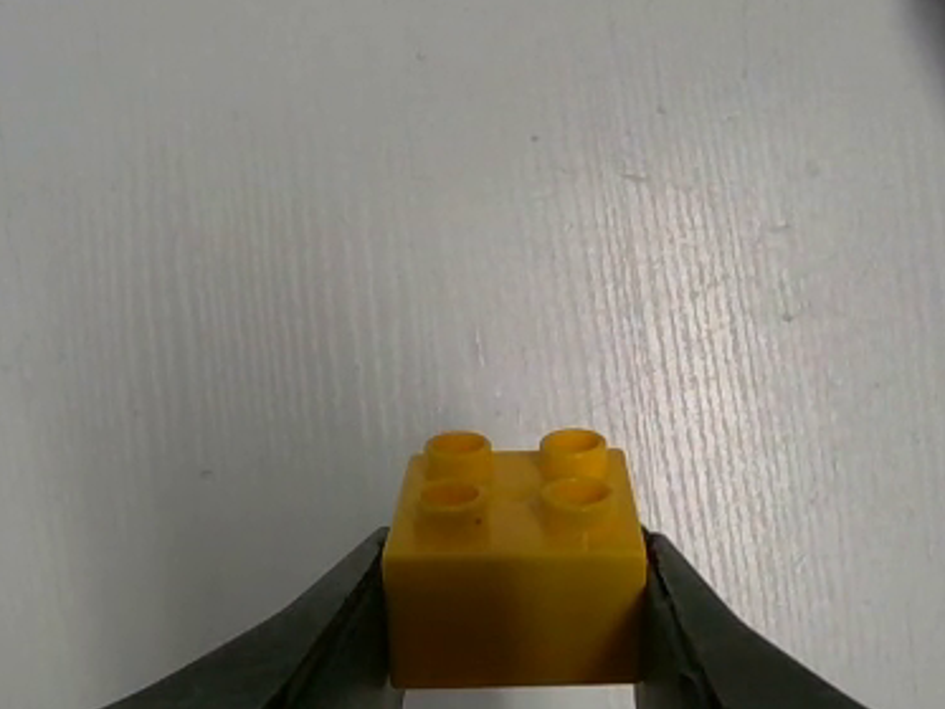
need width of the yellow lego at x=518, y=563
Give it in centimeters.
3.1 cm
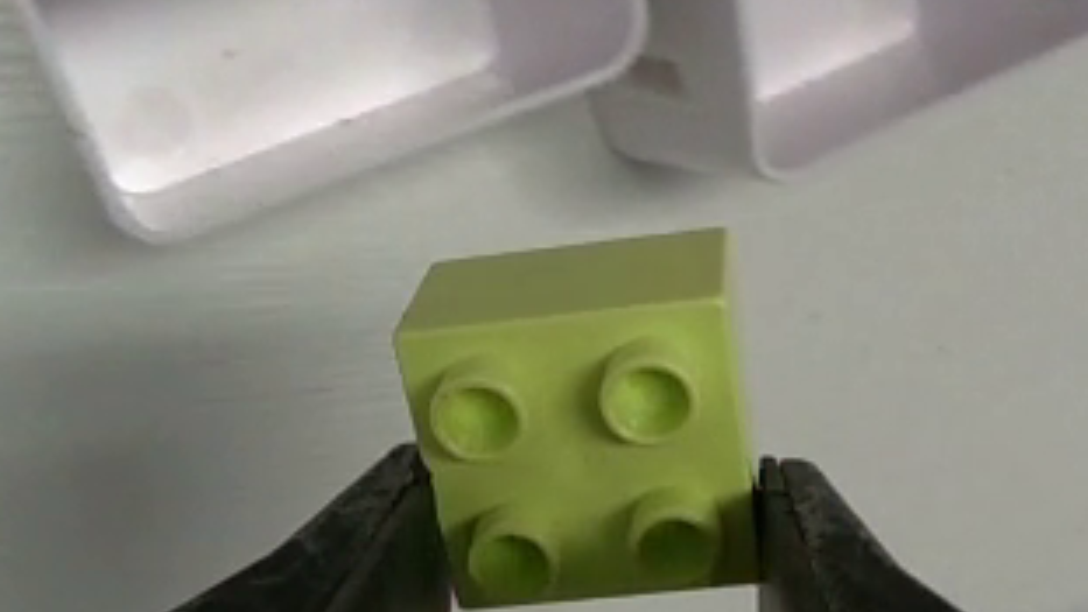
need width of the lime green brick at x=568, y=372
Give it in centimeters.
3.1 cm
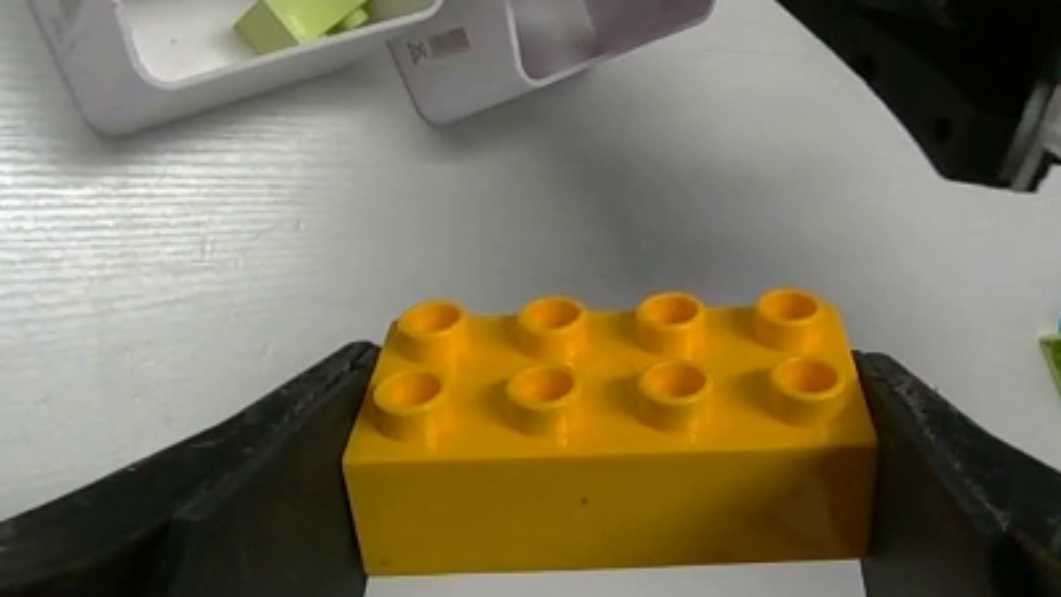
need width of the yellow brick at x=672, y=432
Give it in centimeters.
3.3 cm
